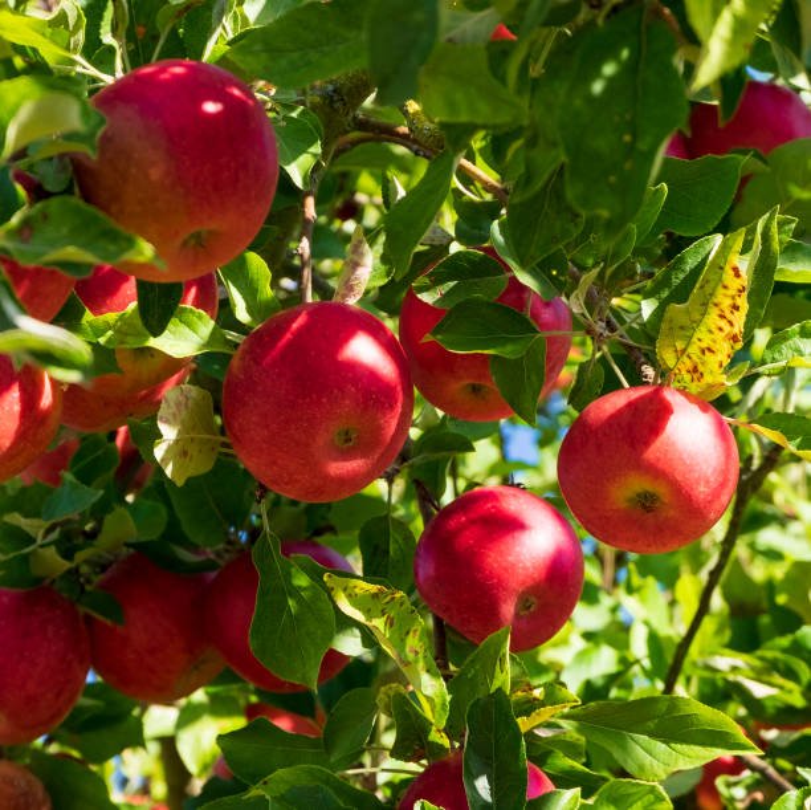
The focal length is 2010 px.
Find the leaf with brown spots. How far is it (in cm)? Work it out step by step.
Position in the image: (706, 324)
Edge pixels: (685, 390), (741, 230)
Apparent size = sqrt((741 - 685)^2 + (390 - 230)^2) = 170 px
Real size: about 6.4 cm
Depth = focal length * real size / apparent size = 2010 * 6.4 / 170 = 75.7 cm
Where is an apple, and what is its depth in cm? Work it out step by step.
Position in the image: (182, 166)
Edge pixels: (166, 60), (200, 275)
Apparent size = sqrt((200 - 166)^2 + (275 - 60)^2) = 218 px
Real size: about 7.3 cm
Depth = focal length * real size / apparent size = 2010 * 7.3 / 218 = 67.3 cm
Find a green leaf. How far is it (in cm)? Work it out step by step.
Position in the image: (627, 102)
Edge pixels: (600, 214), (640, 7)
Apparent size = sqrt((640 - 600)^2 + (214 - 7)^2) = 211 px
Real size: about 6.4 cm
Depth = focal length * real size / apparent size = 2010 * 6.4 / 211 = 61.0 cm
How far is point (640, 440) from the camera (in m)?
0.750
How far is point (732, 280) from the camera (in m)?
0.751
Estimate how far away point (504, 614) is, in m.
0.837
